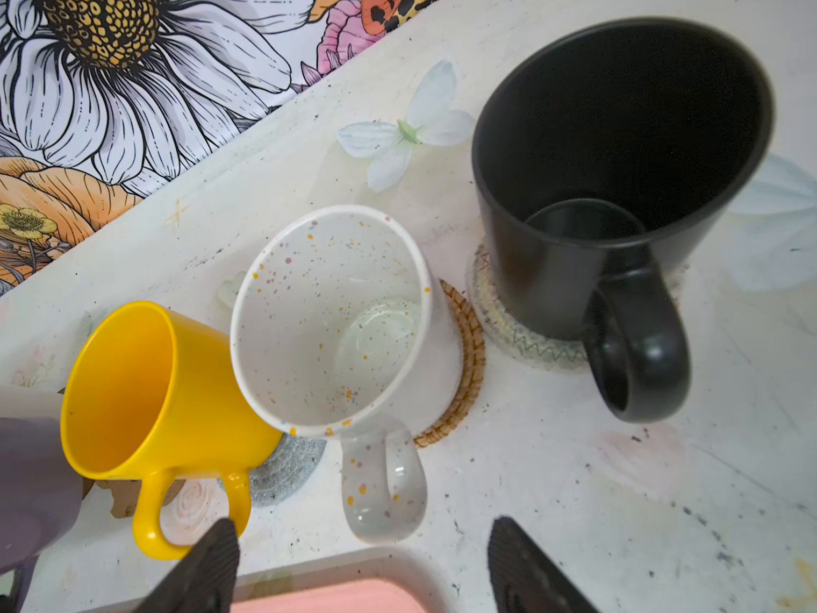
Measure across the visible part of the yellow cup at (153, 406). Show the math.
True size ~ 13.0 cm
Edge pixels: (93, 334), (248, 520)
Size in the image = sqrt((248 - 93)**2 + (520 - 334)**2) = 242 px
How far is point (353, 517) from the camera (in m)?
0.123
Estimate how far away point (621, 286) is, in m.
0.116
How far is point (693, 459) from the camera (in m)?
0.161
